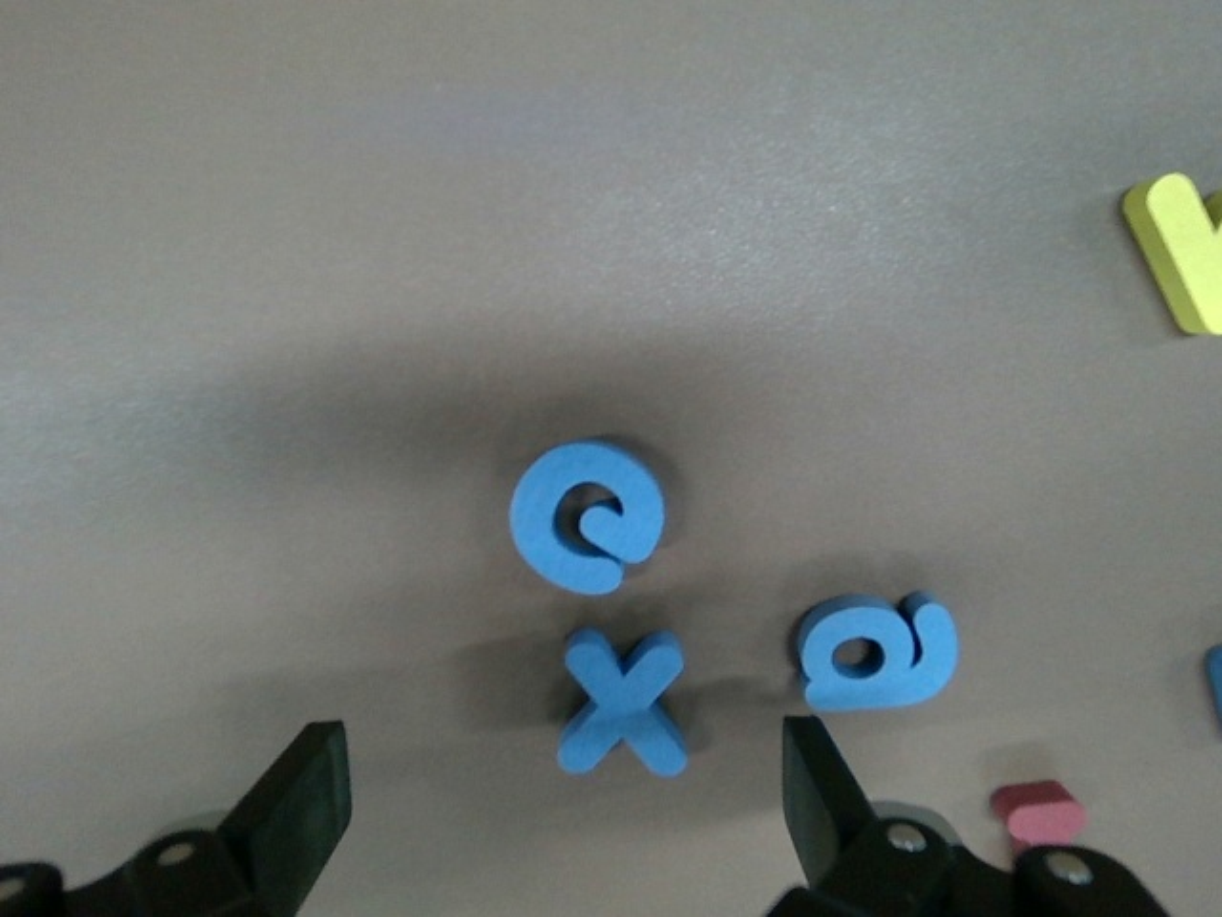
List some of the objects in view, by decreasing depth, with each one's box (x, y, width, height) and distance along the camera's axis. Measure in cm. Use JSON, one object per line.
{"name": "blue letter", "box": [558, 629, 129, 147], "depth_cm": 16.2}
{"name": "blue letter", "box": [798, 592, 161, 119], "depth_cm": 15.8}
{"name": "blue letter", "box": [510, 441, 154, 153], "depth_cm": 15.5}
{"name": "yellow letter", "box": [1123, 174, 99, 160], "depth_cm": 14.0}

